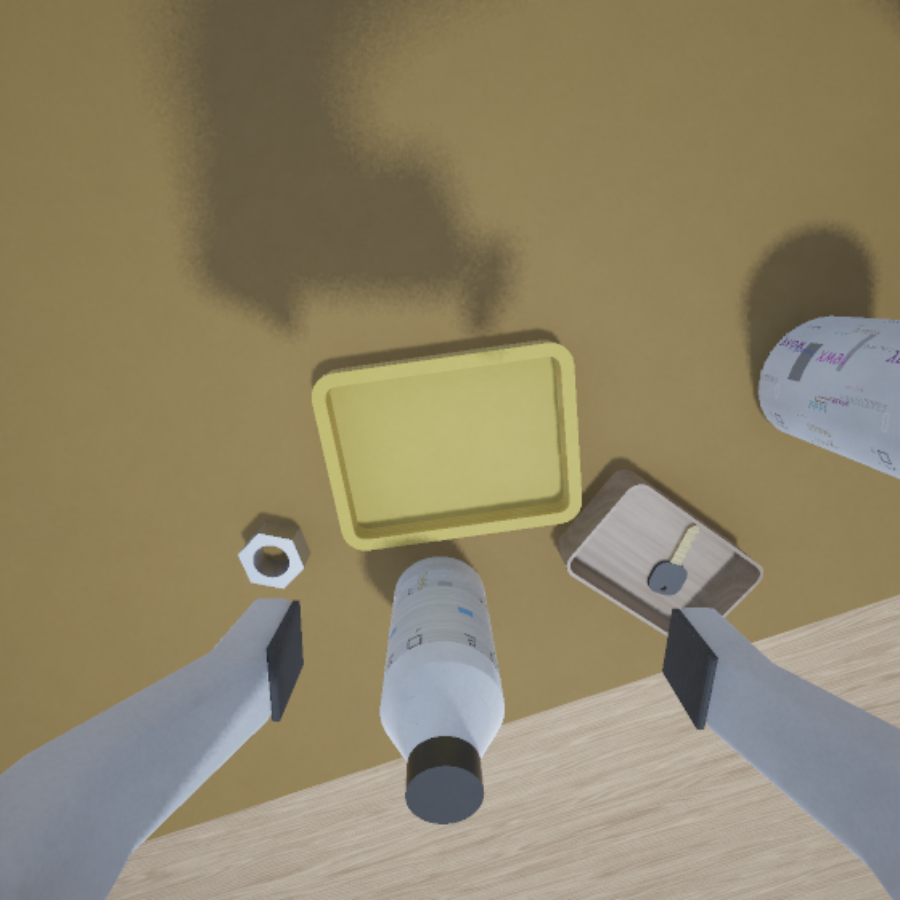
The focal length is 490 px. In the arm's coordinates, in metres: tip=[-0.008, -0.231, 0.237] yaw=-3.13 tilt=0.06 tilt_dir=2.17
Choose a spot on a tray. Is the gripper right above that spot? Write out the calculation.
Tray: pixel (452, 444)
Spot straight below the gripper: (453, 432)
Error right in the image ~ -0.001 m
Error up in the image ~ -0.007 m
Image right, in the arm's axes = (cos(yaw), sin(yaw)) = (cos(-3.13), sin(-3.13)) = (-1.000, -0.012)
Image up, in the arm's axes = (-sin(yaw), cos(yaw)) = (0.012, -1.000)
Move = error right * image right + error up * image up = -0.001 * (-1.000, -0.012) + (-0.007) * (0.012, -1.000) = (0.001, 0.007) m
Goal = tip + move = (-0.008, -0.231) + (0.001, 0.007) = (-0.007, -0.224) m
Distance to move = sqrt(0.001**2 + 0.007**2) = 0.007 m
Lined up (within 0.02 m)? 0.007 < 0.02, so yes
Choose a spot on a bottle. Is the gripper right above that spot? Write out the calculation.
Bottle: pixel (441, 687)
Spot straight below the gripper: (453, 432)
Error right in the image ~ -0.007 m
Error up in the image ~ -0.085 m
Image right, in the arm's axes = (cos(yaw), sin(yaw)) = (cos(-3.13), sin(-3.13)) = (-1.000, -0.012)
Image up, in the arm's axes = (-sin(yaw), cos(yaw)) = (0.012, -1.000)
Move = error right * image right + error up * image up = -0.007 * (-1.000, -0.012) + (-0.085) * (0.012, -1.000) = (0.006, 0.085) m
Goal = tip + move = (-0.008, -0.231) + (0.006, 0.085) = (-0.002, -0.146) m
Distance to move = sqrt(0.006**2 + 0.085**2) = 0.085 m
Lined up (within 0.02 m)? 0.085 >= 0.02, so no
